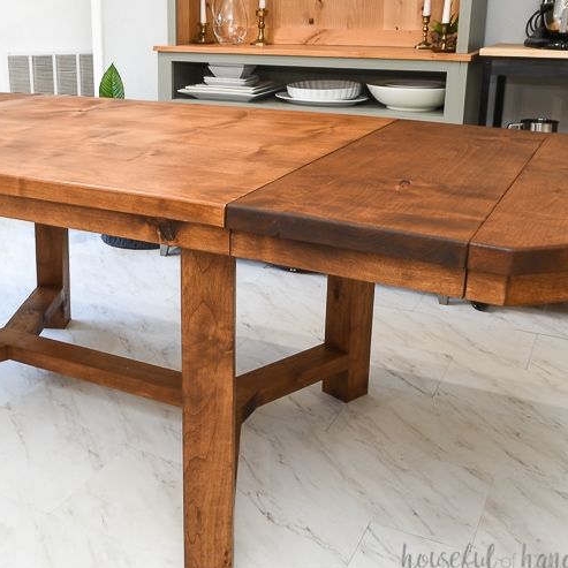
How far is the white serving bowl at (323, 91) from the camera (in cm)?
337.5
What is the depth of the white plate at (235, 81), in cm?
355.3
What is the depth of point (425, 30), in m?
3.268
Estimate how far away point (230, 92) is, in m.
3.533
